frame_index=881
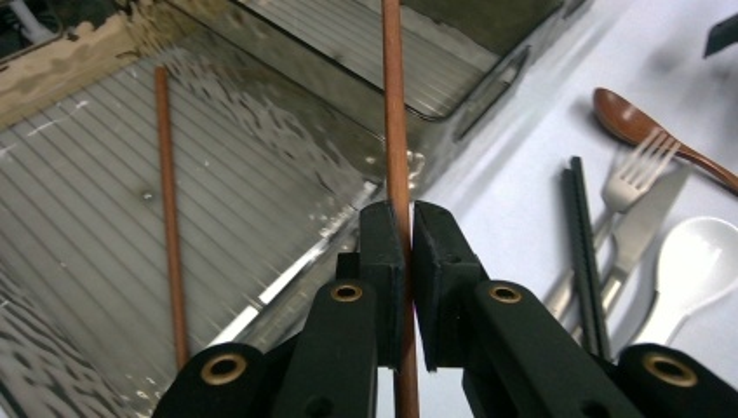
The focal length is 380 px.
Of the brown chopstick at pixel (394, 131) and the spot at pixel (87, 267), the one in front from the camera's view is the brown chopstick at pixel (394, 131).
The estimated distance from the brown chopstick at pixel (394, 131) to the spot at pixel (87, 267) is 0.194 meters.
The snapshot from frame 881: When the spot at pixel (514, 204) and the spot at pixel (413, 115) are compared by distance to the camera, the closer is the spot at pixel (413, 115).
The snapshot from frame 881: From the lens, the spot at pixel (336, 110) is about 0.179 meters away.
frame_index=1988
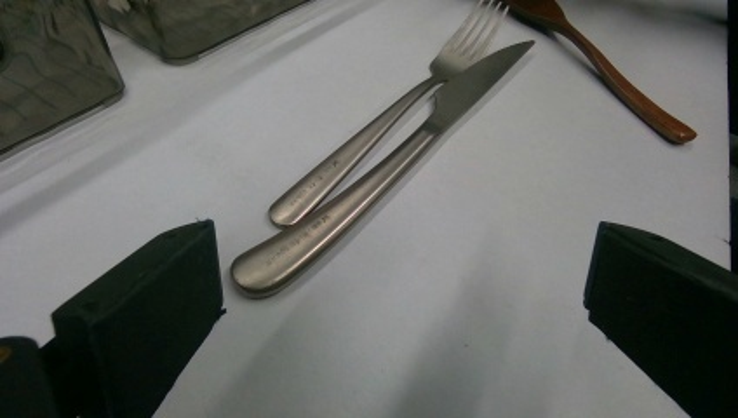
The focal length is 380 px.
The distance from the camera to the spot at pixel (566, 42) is 0.268 meters.
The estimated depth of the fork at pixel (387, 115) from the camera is 0.187 meters.
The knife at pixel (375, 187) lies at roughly 0.159 meters from the camera.
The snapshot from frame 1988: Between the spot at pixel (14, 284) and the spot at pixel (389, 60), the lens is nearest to the spot at pixel (14, 284).
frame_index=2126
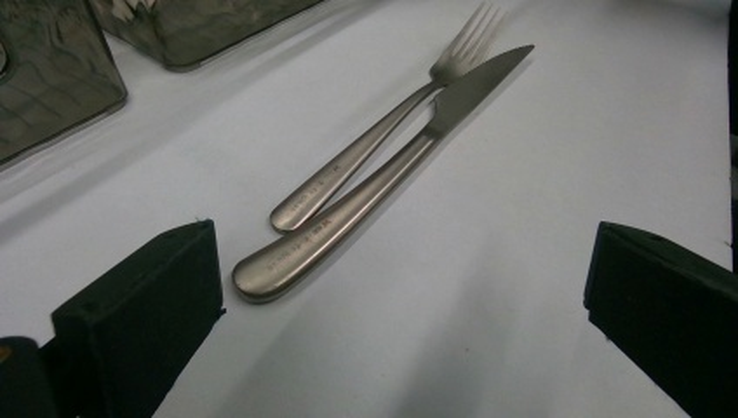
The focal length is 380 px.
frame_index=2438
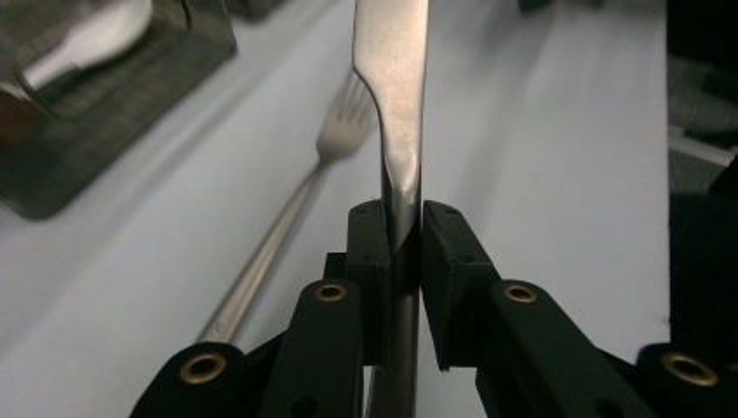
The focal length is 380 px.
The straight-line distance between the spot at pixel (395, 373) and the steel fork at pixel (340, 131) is 0.146 meters.
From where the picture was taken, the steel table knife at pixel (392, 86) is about 0.097 meters away.
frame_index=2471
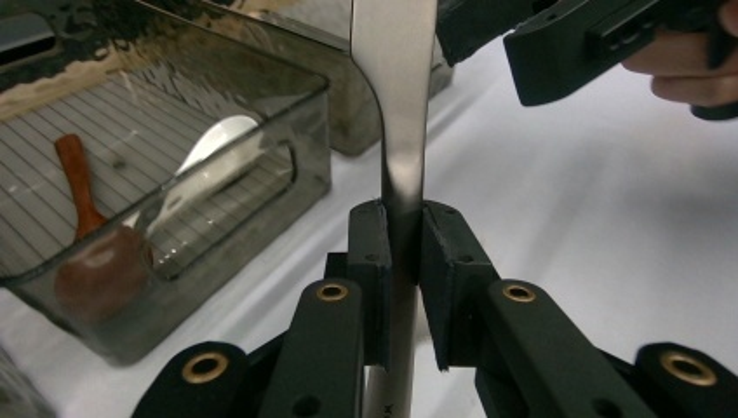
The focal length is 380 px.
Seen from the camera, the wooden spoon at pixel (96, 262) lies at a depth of 0.128 meters.
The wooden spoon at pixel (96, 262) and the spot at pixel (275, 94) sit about 0.138 meters from each other.
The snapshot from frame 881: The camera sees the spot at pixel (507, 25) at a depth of 0.290 meters.
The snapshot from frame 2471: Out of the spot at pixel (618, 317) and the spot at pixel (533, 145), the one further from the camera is the spot at pixel (533, 145).
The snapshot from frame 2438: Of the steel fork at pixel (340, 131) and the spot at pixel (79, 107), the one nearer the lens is the spot at pixel (79, 107).
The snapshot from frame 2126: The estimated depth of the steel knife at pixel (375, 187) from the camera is 0.161 meters.
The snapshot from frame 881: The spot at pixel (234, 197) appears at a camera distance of 0.233 meters.
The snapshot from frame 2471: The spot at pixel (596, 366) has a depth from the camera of 0.050 meters.
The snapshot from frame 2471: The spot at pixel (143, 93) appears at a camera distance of 0.313 meters.
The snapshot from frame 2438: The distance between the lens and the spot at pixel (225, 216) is 0.176 meters.
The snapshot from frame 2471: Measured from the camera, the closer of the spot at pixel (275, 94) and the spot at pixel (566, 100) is the spot at pixel (275, 94).
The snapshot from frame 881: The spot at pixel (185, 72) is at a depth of 0.260 meters.
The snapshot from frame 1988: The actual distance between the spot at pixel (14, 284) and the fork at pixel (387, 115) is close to 0.155 meters.
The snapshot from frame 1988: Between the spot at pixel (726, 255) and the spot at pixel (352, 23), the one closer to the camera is the spot at pixel (726, 255).
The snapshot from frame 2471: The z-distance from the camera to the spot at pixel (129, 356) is 0.166 meters.
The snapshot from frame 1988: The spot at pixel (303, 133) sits 0.175 meters from the camera.
